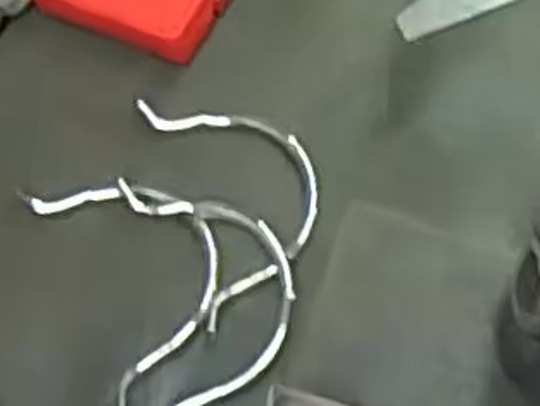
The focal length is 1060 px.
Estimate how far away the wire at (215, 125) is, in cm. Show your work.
Endpoints: (138, 98), (215, 331)
Physical size ≈ 11.9 cm
Apparent size = √((215 - 138)² + (331 - 98)²) = 245 px
Distance = focal length × physical size / apparent size = 1060 × 11.9 / 245 = 51.5 cm
